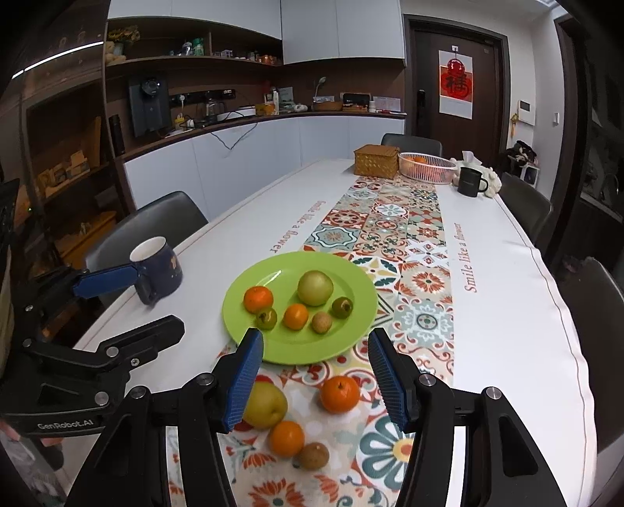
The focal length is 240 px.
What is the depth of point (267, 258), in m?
0.456
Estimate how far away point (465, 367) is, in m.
0.244
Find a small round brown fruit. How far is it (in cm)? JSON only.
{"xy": [312, 456], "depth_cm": 16.6}
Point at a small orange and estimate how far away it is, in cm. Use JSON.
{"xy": [287, 439], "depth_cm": 17.7}
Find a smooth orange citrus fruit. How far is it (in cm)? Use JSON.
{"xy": [258, 298], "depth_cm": 31.8}
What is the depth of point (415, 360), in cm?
26.5
